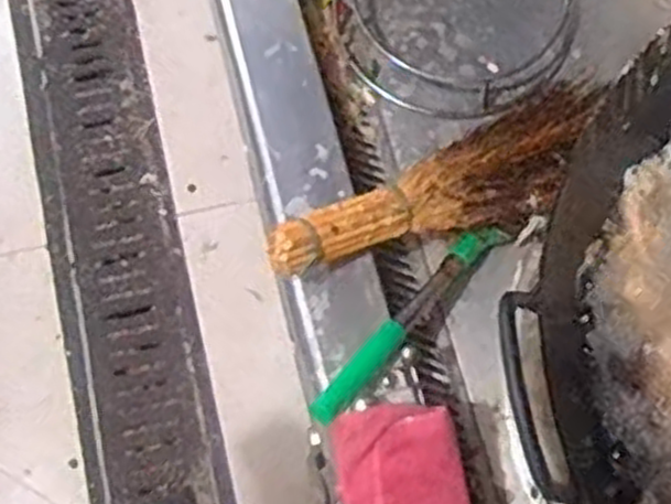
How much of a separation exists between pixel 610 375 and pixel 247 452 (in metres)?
1.061

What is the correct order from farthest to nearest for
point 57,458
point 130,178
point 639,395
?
point 130,178, point 57,458, point 639,395

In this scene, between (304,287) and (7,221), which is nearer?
(304,287)

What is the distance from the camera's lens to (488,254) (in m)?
0.852

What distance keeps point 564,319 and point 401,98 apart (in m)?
0.366

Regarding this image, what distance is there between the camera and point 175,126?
174.5 centimetres

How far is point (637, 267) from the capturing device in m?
0.653

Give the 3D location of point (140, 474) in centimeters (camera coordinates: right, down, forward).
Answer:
(-34.8, 39.7, 152.2)

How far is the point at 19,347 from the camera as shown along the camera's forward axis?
1597mm

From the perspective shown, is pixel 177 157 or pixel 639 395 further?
pixel 177 157

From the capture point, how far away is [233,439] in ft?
5.216

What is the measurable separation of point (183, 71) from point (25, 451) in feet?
2.695

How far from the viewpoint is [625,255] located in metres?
0.653

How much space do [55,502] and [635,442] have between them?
3.856 feet

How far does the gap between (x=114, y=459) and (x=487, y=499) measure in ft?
3.066

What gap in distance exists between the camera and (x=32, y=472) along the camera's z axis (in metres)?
1.528

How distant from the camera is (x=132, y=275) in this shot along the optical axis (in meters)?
1.647

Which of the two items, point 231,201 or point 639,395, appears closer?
point 639,395

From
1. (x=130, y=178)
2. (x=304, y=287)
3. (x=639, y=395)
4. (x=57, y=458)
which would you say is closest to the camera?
(x=639, y=395)

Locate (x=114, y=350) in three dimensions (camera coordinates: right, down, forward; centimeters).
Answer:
(-41.6, 18.4, 160.1)

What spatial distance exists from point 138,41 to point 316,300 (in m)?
1.223

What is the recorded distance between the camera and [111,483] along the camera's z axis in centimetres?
151.7

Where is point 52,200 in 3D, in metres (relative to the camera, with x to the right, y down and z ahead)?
(-0.557, -0.102, 1.670)
